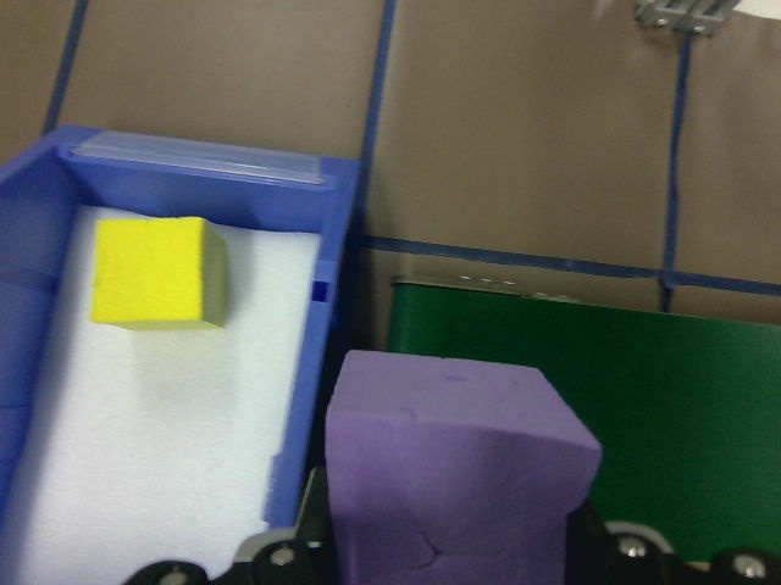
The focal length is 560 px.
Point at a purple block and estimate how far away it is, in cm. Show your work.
Location: (459, 460)
Edge pixels: (327, 468), (596, 468)
Span in pixels = 596 - 327 = 269 px
True span: about 6.4 cm
Depth = focal length * true span / span in pixels = 560 * 6.4 / 269 = 13.3 cm
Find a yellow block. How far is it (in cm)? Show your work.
Location: (161, 274)
Edge pixels: (95, 273), (226, 273)
Span in pixels = 226 - 95 = 131 px
True span: about 7.6 cm
Depth = focal length * true span / span in pixels = 560 * 7.6 / 131 = 32.5 cm
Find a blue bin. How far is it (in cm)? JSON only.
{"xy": [150, 176], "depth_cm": 35.5}
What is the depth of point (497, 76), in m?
0.45
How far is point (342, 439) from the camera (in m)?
0.14
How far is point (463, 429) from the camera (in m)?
0.14
